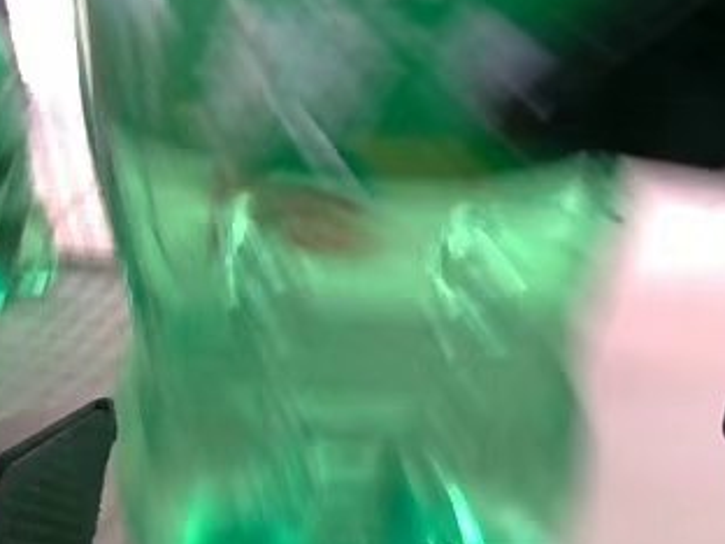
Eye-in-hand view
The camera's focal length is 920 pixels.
[request] The spot at pixel column 29, row 301 from the spot at pixel column 61, row 491, distance?
A. 0.650 m
B. 1.255 m
C. 0.174 m
D. 0.337 m
[reply] D
[request] If I'm looking through this camera, how far away is the spot at pixel column 61, row 491?
A. 0.086 m
B. 0.123 m
C. 0.060 m
[reply] A
[request] what depth is the spot at pixel column 29, row 301 at
A. 0.609 m
B. 0.401 m
[reply] B
[request] How far away from the viewer does the spot at pixel column 54, row 338 sit?
A. 1.177 m
B. 0.661 m
C. 0.371 m
D. 0.209 m
[reply] C
[request] Quick one: depth of the spot at pixel column 94, row 503?
A. 0.097 m
B. 0.061 m
[reply] A
[request] Checking: how far is the spot at pixel column 91, row 454 from my camera right now?
A. 0.096 m
B. 0.161 m
[reply] A
[request] Straight-line distance, the spot at pixel column 94, row 503 to the spot at pixel column 91, row 454?
[reply] 0.006 m.
